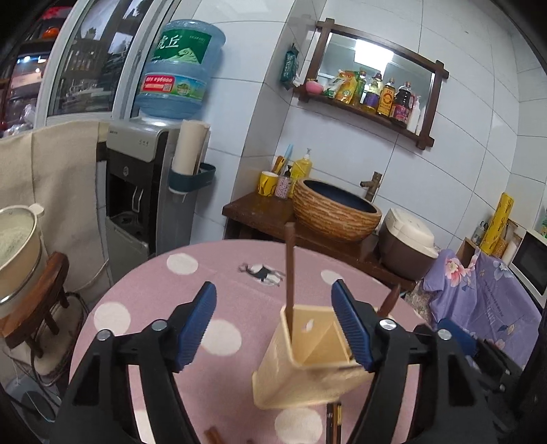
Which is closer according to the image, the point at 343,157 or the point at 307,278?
the point at 307,278

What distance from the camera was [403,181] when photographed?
93.2cm

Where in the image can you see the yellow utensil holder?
[301,361]

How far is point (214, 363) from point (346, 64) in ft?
4.214

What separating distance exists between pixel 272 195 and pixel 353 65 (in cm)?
84.4

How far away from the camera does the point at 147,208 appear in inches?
23.60

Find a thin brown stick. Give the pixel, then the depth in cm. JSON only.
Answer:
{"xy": [290, 273], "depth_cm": 18.0}

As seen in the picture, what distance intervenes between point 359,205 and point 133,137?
951 millimetres

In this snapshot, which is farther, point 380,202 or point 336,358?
point 380,202

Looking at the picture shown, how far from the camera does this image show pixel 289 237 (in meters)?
0.175

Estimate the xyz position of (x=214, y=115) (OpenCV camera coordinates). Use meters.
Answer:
(-0.232, -0.442, 0.708)

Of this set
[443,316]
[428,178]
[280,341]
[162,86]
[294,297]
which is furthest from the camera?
[428,178]

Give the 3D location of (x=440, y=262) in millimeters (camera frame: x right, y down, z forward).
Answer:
(651, 131, 625)

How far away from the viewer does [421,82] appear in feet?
2.285

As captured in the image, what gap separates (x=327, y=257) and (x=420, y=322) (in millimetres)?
356

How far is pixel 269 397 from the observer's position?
18.8cm

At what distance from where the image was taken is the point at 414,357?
2.44 inches

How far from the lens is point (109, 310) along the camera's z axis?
24.6 cm

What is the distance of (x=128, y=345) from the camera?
0.203 feet
